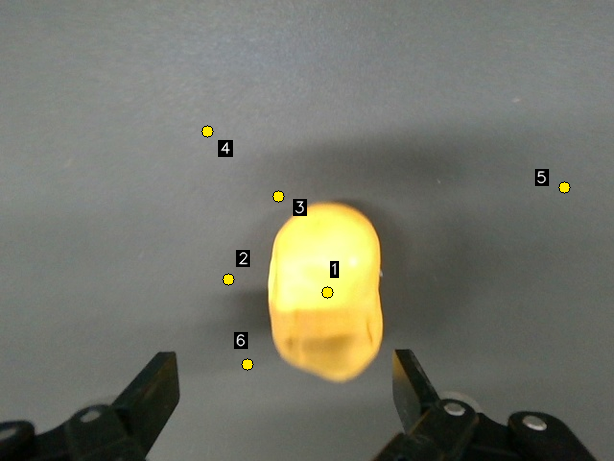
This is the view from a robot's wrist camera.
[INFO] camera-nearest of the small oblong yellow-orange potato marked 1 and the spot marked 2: small oblong yellow-orange potato marked 1
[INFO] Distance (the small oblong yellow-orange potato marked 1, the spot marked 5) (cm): 14
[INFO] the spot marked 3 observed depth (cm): 20
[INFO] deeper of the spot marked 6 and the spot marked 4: spot marked 6
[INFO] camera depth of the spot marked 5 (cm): 19
